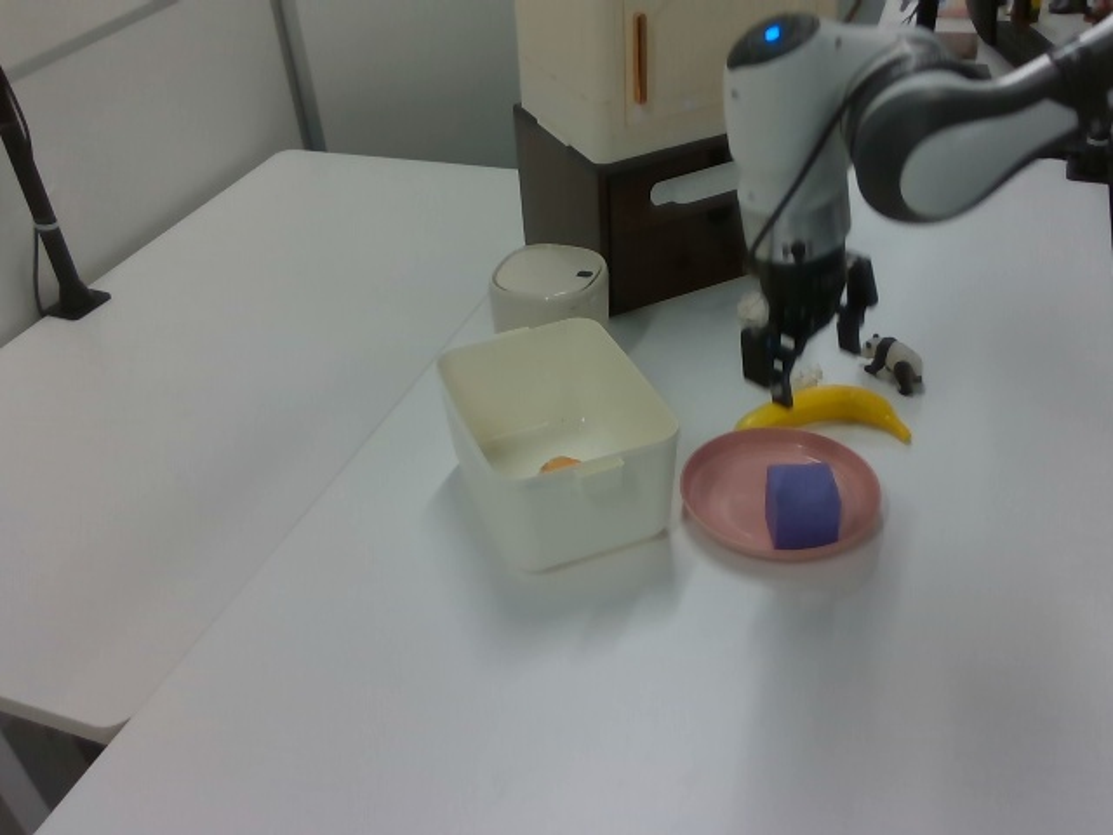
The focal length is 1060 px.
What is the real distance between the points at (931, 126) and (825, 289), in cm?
20.8
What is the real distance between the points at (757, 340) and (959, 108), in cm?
27.0
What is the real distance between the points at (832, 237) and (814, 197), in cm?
4.5
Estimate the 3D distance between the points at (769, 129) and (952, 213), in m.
0.14
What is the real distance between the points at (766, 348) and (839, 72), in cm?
23.9
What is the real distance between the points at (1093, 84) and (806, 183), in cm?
20.4
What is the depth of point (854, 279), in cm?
95.7
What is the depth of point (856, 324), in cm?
98.8
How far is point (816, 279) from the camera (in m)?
0.88
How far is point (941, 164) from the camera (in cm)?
70.7
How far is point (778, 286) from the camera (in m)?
0.90
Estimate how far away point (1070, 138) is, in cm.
72.0
